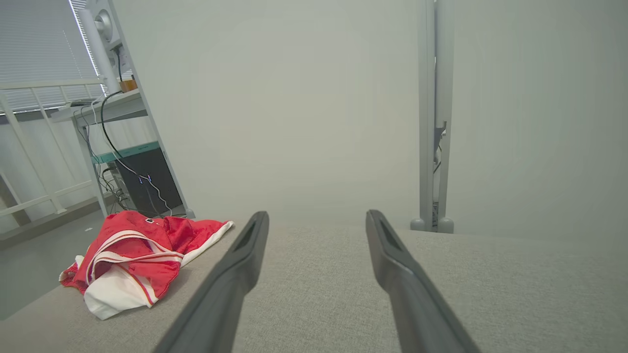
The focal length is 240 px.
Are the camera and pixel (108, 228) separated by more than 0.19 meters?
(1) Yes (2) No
1
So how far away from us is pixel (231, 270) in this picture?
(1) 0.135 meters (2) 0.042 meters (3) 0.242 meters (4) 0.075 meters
4
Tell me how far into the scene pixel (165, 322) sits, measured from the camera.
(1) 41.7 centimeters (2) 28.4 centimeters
2
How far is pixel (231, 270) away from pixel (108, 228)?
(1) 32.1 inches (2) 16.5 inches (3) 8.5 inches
2
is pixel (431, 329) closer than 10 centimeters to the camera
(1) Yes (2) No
1
